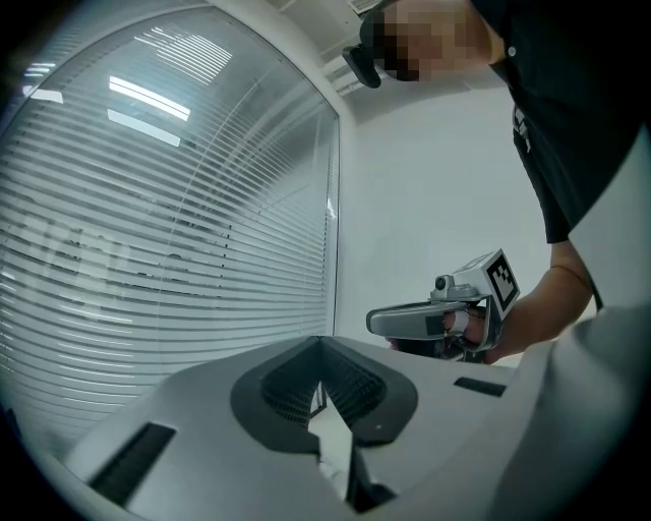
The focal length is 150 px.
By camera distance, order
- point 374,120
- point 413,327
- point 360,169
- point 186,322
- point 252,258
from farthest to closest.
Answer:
point 374,120 → point 360,169 → point 252,258 → point 186,322 → point 413,327

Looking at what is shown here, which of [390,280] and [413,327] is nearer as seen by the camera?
[413,327]

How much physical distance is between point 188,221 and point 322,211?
51.1cm

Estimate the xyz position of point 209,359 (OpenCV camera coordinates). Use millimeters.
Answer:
(-252, 216, 251)

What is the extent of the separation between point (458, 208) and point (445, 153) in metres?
0.43

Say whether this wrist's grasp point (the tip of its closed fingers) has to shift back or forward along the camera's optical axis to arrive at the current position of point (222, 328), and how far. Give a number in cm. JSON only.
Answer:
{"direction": "forward", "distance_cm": 18.2}

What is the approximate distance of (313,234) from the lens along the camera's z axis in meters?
0.59

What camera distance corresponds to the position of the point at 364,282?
65.4cm

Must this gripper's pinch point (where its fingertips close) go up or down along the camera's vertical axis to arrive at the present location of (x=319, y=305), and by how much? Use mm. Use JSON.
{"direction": "down", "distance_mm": 123}

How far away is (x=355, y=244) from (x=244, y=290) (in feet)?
1.75

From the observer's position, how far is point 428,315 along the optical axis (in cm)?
11.3

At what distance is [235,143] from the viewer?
0.34m

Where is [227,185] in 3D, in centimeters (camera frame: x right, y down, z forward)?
(-24.6, -18.8, 32.5)

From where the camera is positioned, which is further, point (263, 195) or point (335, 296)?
point (335, 296)

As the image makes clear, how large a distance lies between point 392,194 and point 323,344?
2.744 feet

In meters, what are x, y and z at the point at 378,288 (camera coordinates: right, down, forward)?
(0.229, 0.120, 0.629)

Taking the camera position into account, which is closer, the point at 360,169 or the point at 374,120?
the point at 360,169

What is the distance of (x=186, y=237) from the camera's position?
9.87 inches

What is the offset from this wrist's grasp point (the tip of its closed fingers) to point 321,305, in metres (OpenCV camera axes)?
(-0.021, 0.125, 0.478)

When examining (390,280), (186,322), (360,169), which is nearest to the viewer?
(186,322)

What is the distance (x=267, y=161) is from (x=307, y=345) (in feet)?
1.74

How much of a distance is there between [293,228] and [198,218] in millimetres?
290

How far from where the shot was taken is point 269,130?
430 millimetres

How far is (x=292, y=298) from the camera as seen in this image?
1.559 ft

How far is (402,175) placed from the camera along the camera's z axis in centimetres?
75.1

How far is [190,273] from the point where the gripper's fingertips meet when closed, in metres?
0.32

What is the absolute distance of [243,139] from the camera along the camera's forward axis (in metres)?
0.35
